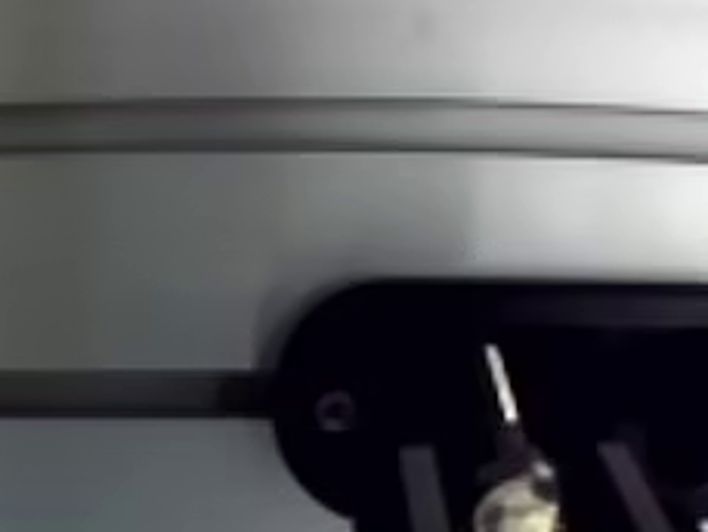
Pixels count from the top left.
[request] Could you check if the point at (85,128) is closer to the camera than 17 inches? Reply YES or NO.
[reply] YES
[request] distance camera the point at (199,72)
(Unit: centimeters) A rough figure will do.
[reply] 21 centimeters
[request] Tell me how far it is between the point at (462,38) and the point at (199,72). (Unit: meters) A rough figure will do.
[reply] 0.05 meters
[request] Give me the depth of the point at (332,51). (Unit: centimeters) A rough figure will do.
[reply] 21 centimeters
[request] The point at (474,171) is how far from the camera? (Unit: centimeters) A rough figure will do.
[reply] 21 centimeters
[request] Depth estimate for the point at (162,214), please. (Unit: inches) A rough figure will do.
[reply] 8 inches
